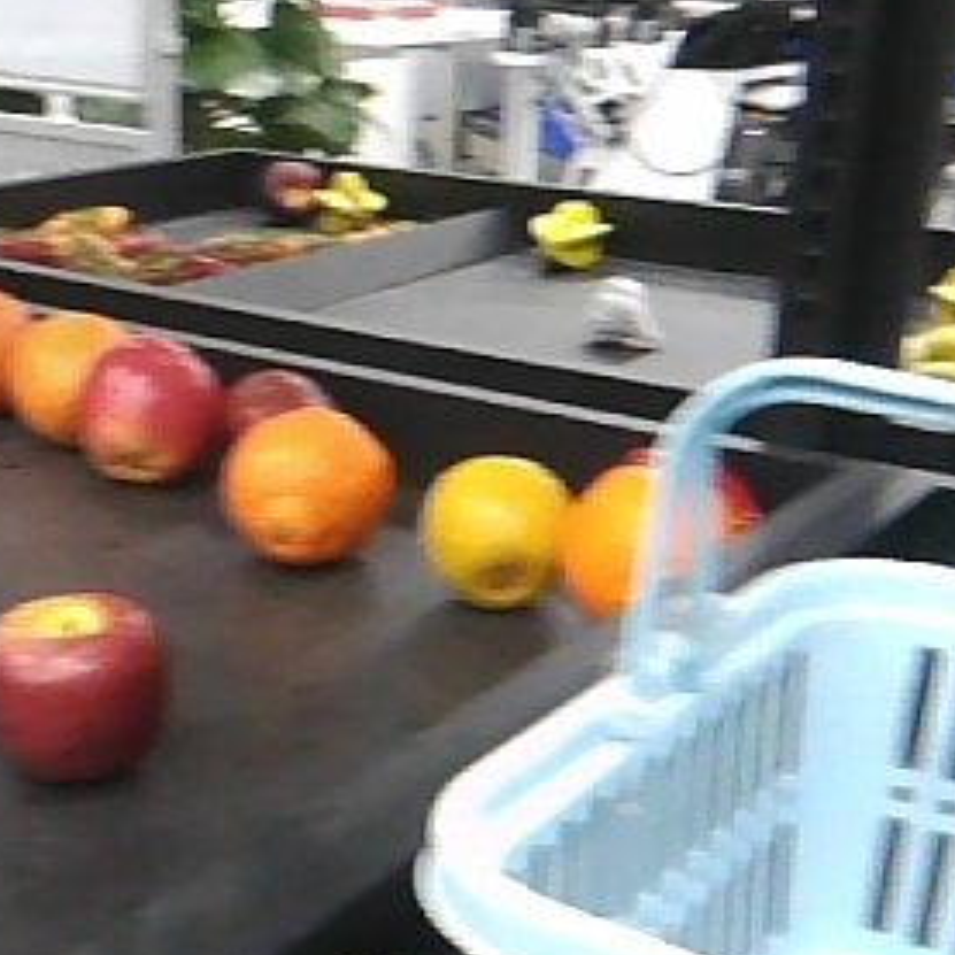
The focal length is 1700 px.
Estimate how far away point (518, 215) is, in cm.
197.6
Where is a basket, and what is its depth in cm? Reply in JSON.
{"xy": [946, 901], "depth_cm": 59.1}
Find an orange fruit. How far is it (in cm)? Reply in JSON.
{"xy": [312, 484], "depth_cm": 96.6}
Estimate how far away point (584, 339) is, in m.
1.569
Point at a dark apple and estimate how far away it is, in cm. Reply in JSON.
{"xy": [74, 667], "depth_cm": 70.8}
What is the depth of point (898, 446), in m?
1.062
